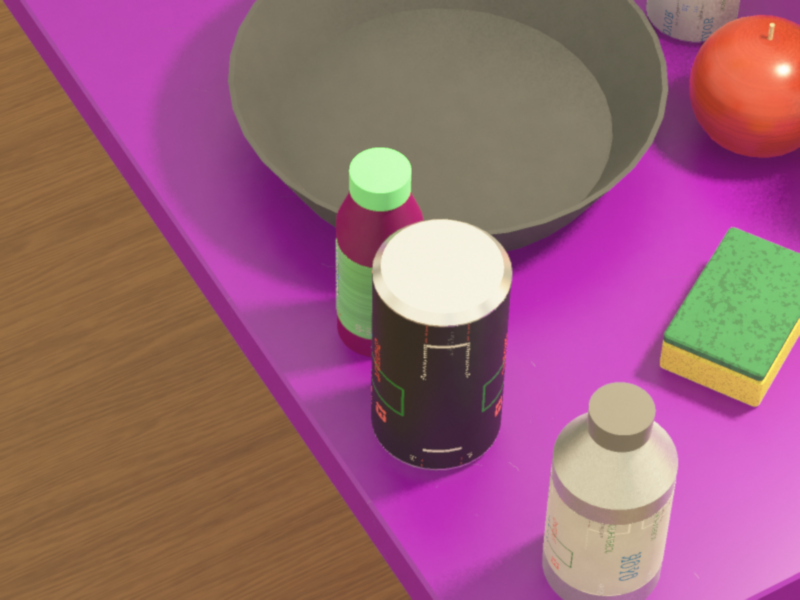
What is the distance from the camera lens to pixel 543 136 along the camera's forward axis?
1.423 meters

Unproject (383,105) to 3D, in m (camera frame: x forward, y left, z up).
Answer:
(1.436, 0.009, 0.109)

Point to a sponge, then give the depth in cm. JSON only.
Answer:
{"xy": [737, 318], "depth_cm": 131.0}

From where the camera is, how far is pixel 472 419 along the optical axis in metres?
1.250

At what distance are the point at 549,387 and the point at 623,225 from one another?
4.73 inches

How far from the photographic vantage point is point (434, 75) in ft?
4.764

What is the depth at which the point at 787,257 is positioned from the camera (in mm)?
1337

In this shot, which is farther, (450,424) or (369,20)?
(369,20)

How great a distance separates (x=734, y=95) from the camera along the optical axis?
137.1cm

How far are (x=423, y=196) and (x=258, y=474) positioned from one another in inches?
31.91

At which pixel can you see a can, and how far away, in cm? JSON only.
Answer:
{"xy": [439, 343], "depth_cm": 119.8}

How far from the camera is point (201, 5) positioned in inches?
58.73

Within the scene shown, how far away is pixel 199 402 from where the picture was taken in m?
2.214

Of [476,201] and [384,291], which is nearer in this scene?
[384,291]

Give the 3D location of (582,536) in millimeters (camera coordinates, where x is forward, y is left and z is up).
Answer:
(1184, -85, -110)

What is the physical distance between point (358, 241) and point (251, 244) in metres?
0.127

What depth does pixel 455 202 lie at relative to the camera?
139.0 centimetres

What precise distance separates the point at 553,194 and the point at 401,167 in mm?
168

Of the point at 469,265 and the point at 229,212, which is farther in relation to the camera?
the point at 229,212
